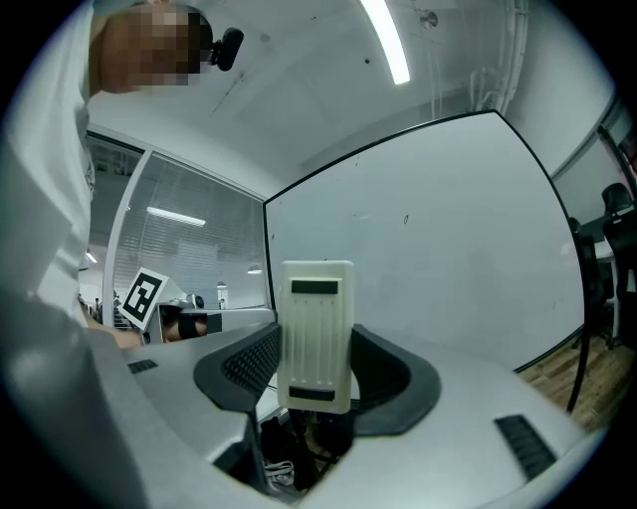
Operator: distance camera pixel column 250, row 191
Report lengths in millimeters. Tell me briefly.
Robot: The camera depth at pixel column 250, row 191 is 1527 millimeters.
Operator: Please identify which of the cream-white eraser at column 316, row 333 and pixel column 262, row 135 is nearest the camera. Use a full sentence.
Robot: Weighing the cream-white eraser at column 316, row 333 against pixel column 262, row 135 for camera distance, the nearer is the cream-white eraser at column 316, row 333.
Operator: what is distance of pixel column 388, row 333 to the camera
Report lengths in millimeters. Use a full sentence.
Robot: The distance from the camera to pixel column 388, row 333 is 390 millimeters.
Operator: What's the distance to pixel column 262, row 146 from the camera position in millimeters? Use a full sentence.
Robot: The z-distance from the camera to pixel column 262, row 146 is 1823 millimeters.
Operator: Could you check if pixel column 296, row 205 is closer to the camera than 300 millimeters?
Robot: no
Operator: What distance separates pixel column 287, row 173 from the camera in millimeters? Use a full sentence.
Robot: From where the picture was taken, pixel column 287, row 173 is about 2240 millimeters away.
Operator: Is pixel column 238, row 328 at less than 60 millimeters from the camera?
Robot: no
